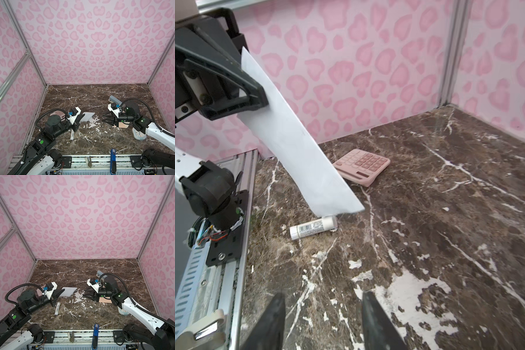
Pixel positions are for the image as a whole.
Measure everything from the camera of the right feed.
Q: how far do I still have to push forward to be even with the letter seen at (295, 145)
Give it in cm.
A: 8.3 centimeters.
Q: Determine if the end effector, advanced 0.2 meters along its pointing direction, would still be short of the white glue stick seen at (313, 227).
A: Yes.
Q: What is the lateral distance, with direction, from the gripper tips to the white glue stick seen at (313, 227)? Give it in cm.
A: 1.4 centimeters left.
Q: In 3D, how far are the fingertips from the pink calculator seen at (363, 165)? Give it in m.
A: 0.429 meters.
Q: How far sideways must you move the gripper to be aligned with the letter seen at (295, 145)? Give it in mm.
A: 19 millimeters left.
